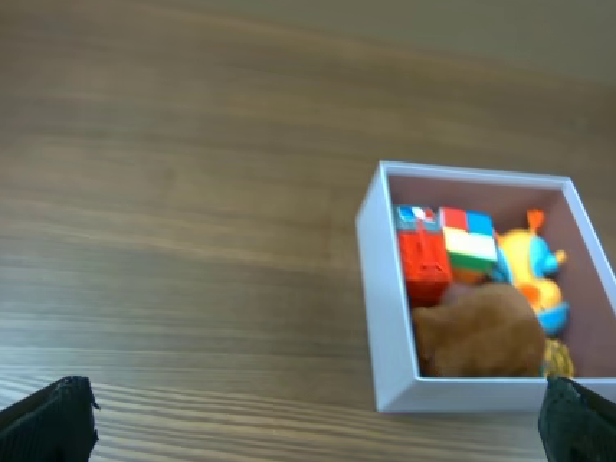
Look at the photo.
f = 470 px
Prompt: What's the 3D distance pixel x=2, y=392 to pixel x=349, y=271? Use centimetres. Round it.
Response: 29 cm

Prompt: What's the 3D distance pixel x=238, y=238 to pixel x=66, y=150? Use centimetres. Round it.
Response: 20 cm

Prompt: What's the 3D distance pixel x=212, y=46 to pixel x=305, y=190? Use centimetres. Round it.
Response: 25 cm

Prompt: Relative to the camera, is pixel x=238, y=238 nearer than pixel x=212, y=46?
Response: yes

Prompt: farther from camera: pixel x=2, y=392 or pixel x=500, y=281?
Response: pixel x=500, y=281

